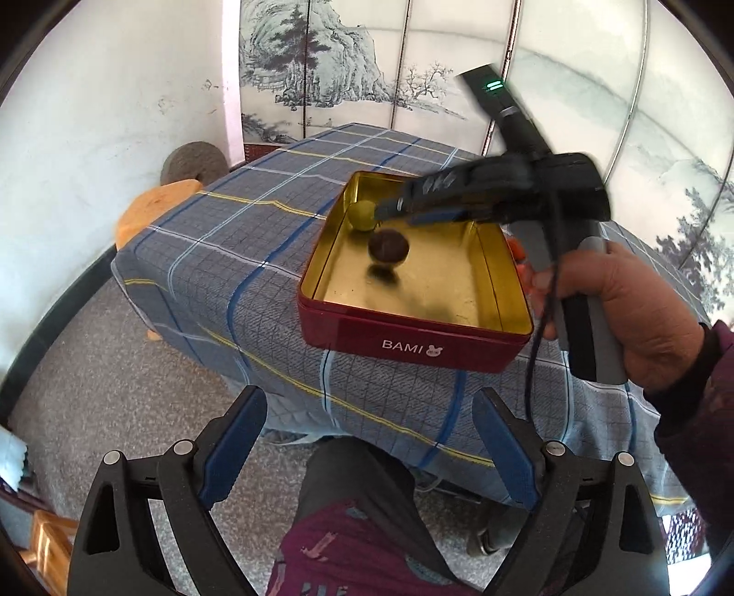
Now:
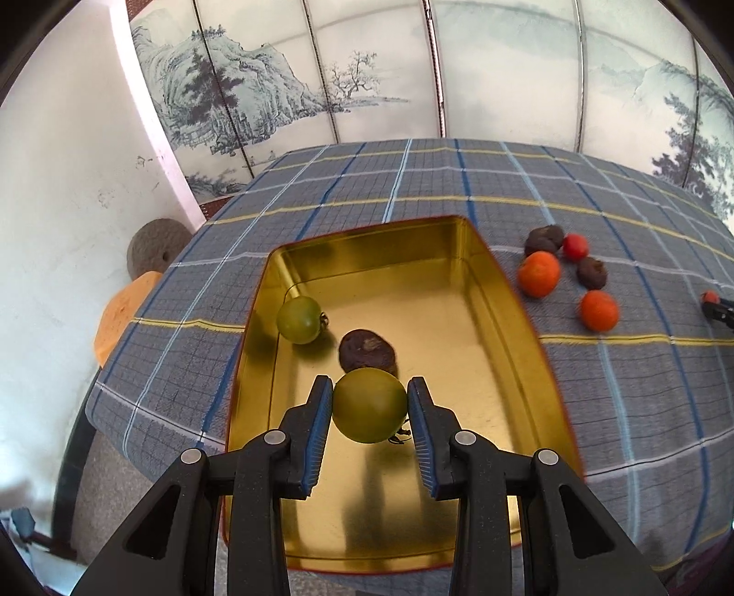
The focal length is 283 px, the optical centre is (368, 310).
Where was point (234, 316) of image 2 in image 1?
[305, 207]
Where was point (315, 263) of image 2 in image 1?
[378, 191]
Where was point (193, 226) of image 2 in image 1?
[231, 160]
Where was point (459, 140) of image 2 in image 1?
hidden
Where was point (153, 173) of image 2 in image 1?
[215, 99]
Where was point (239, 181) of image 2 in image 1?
[290, 135]
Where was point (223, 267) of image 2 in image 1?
[298, 178]
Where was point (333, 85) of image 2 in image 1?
[406, 83]
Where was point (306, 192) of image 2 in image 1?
[369, 154]
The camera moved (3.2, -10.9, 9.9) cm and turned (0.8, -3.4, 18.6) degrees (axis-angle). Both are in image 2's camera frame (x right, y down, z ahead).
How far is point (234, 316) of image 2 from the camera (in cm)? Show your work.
Same point in image 1: (305, 207)
Lens distortion: too large to triangulate
Estimated depth ≈ 26.0 cm
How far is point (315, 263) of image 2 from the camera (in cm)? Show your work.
Same point in image 1: (378, 191)
Lens distortion: too large to triangulate
Estimated depth ≈ 25.1 cm
